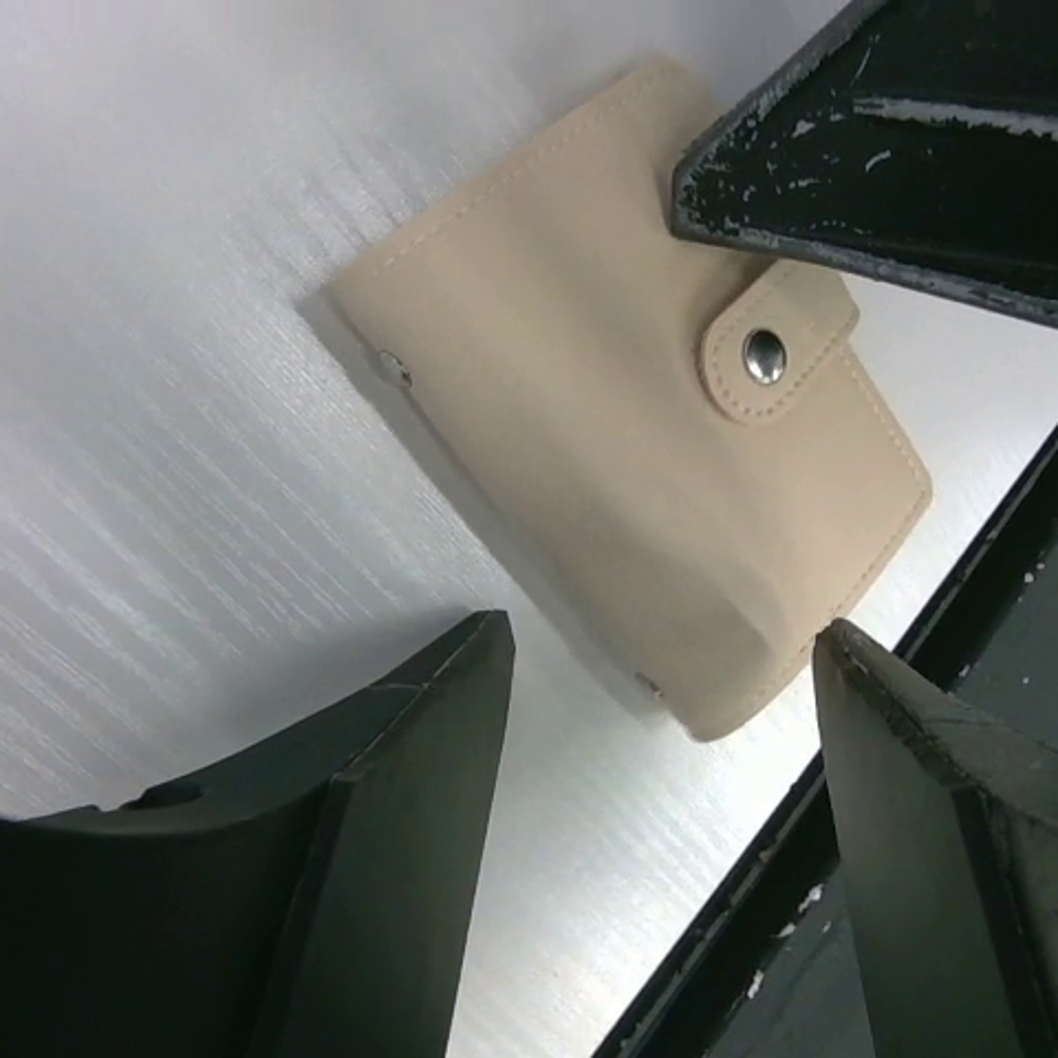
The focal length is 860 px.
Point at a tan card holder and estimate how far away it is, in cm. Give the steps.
Pixel: (715, 494)
Edges: (496, 168), (844, 612)
Apparent size = sqrt((844 - 496)**2 + (612 - 168)**2) = 564 px
Actual size ~ 10.8 cm
Distance = focal length * actual size / apparent size = 860 * 10.8 / 564 = 16.5 cm
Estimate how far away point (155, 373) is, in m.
0.123
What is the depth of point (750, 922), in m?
0.191
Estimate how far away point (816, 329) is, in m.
0.168
